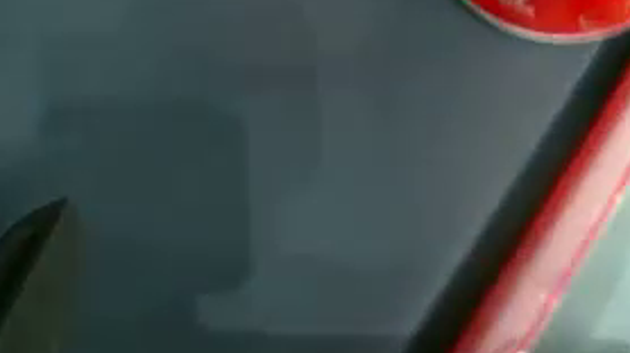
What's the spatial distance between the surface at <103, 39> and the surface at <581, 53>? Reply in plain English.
approx 0.119 m

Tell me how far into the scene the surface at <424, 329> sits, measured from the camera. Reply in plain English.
Approximately 0.163 m.

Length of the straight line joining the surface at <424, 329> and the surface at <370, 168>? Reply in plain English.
Around 0.040 m, point to point.

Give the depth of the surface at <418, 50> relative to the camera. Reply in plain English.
Approximately 0.186 m.

